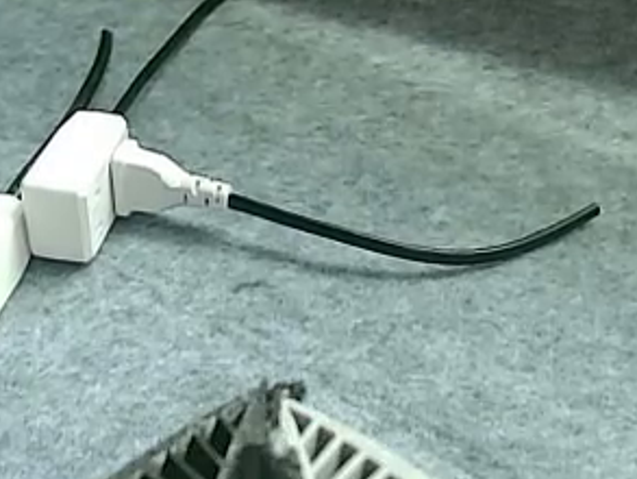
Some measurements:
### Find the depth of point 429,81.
38.4cm.

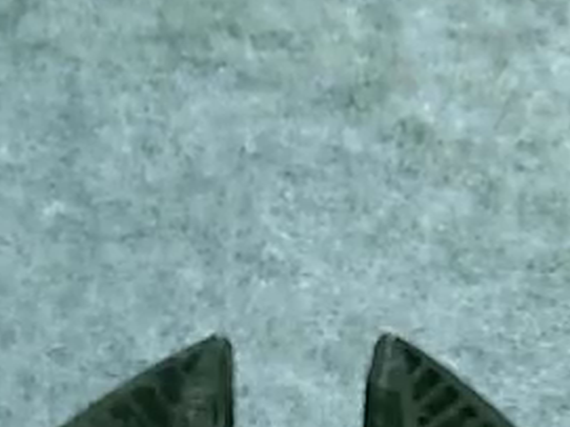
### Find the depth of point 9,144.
15.1cm.

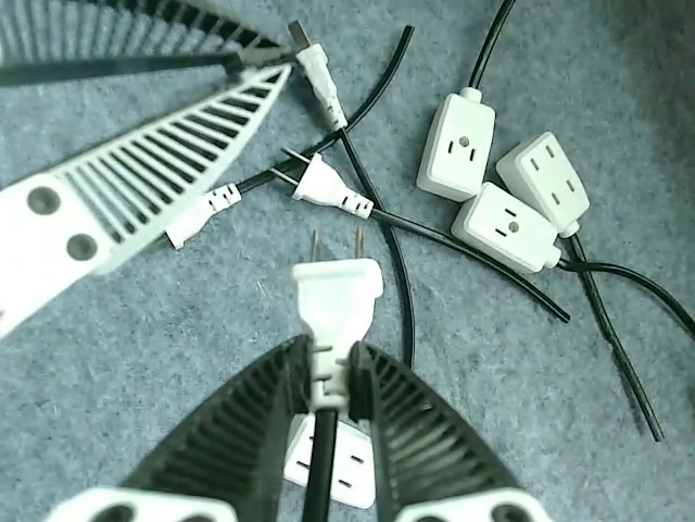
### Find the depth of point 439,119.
24.9cm.

